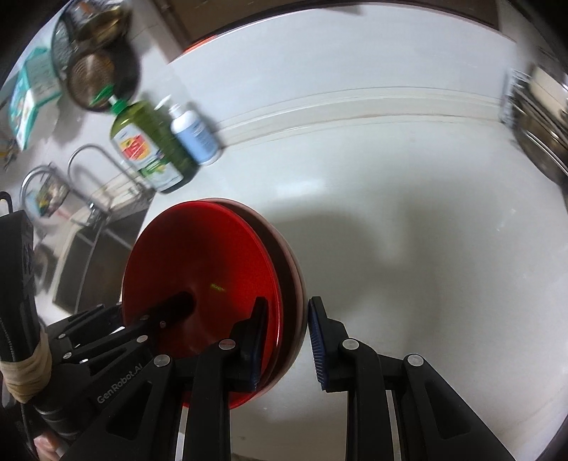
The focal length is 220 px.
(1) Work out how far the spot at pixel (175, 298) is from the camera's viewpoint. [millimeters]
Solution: It's 150 mm away.
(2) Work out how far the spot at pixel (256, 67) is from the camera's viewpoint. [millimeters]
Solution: It's 297 mm away.
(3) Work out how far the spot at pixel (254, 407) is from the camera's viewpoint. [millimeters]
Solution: It's 192 mm away.
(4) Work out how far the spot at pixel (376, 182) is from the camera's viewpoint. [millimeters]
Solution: It's 287 mm away.
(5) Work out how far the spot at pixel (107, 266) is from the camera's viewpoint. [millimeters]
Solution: It's 560 mm away.
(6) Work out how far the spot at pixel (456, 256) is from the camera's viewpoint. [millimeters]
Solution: It's 204 mm away.
